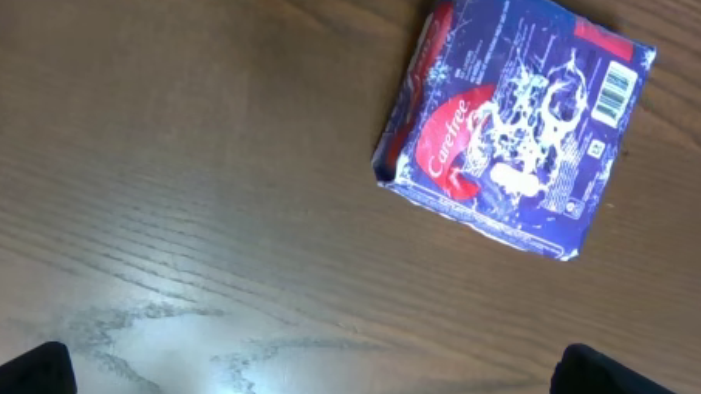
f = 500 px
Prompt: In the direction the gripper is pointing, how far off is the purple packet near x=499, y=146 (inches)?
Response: Around 6.9 in forward.

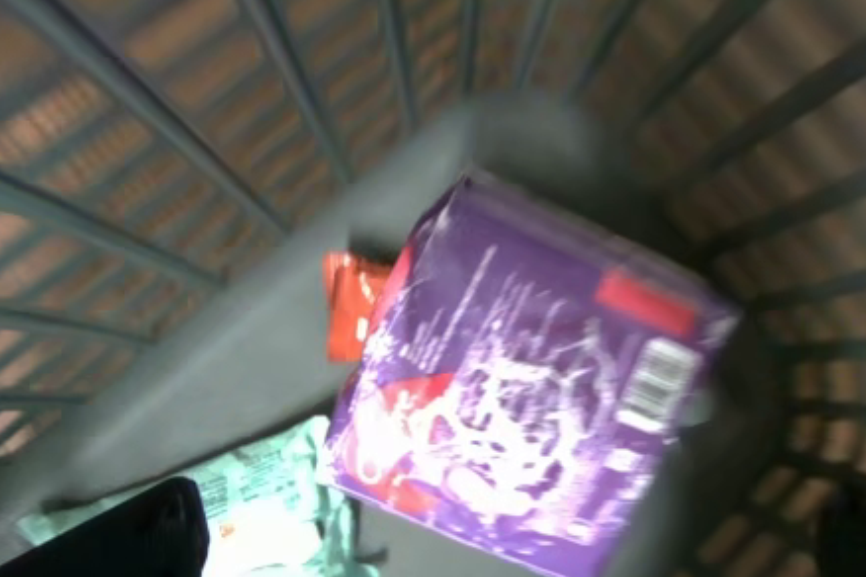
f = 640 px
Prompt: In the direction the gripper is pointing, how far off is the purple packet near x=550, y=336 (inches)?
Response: Around 4.9 in forward.

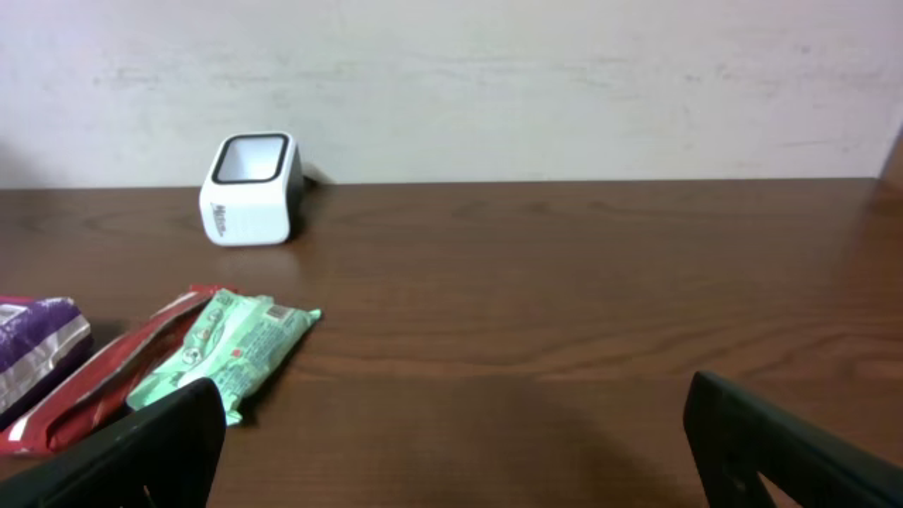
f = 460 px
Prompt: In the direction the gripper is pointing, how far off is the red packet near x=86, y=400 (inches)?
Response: Around 5.4 in forward.

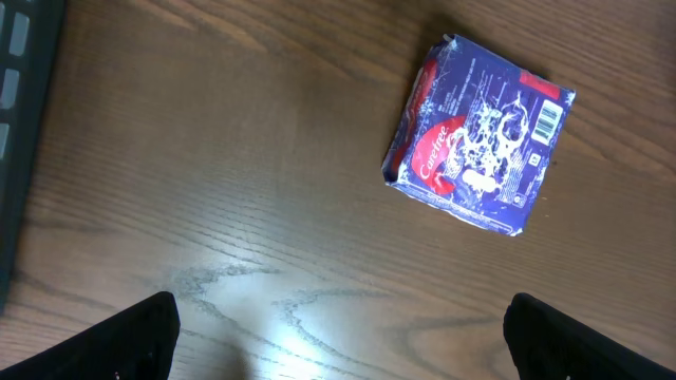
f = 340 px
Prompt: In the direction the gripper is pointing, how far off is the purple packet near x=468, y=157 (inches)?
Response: Around 6.9 in forward.

